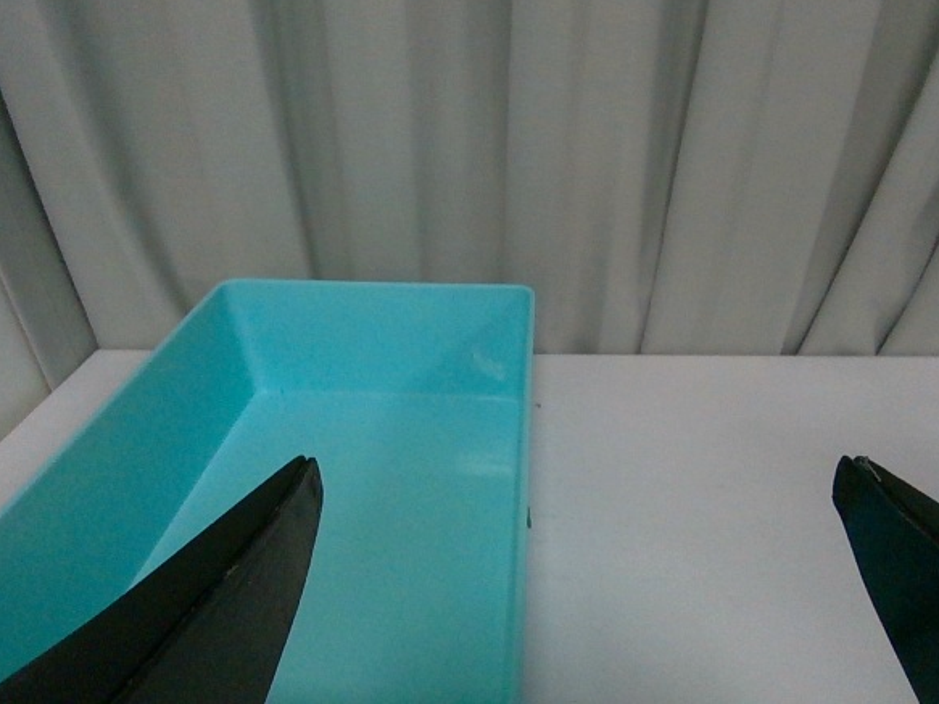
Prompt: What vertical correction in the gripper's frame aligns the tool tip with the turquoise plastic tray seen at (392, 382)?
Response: down: 23.4 centimetres

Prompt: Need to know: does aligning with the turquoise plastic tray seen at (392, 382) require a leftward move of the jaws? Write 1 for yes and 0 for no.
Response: 1

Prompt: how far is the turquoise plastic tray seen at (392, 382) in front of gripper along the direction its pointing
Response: 35.7 centimetres

